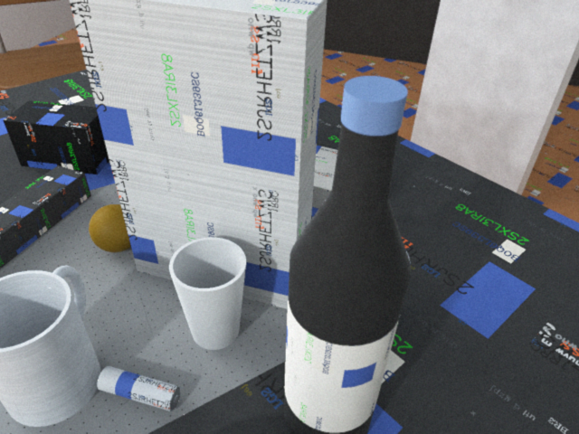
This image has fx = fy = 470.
How far away from the viewer does the mug at 41,363 sit? Use centimeters. Format: JSON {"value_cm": 35.6}
i need the depth for the cup at 214,304
Use centimeters. Format: JSON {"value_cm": 40.9}
Depth-wise, which is further back, the box at 58,136 or the spot at 533,346? Format: JSON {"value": "box at 58,136"}
Relative to the camera, is the spot at 128,228 nearer than the spot at 77,55? Format: JSON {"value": true}
Compute the depth of the spot at 519,260 in camera coordinates. Use centimeters. Format: JSON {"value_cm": 57.1}
So how far is the box at 58,136 from the mug at 41,363? Use centimeters. Format: JSON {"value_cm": 39.4}
I need the depth offset of the spot at 503,128 relative to the spot at 375,105, please. Use centimeters. Format: JSON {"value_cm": 174.2}
Where along the depth axis is the spot at 125,331, counting from the camera? Use centimeters. Format: JSON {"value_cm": 47.6}
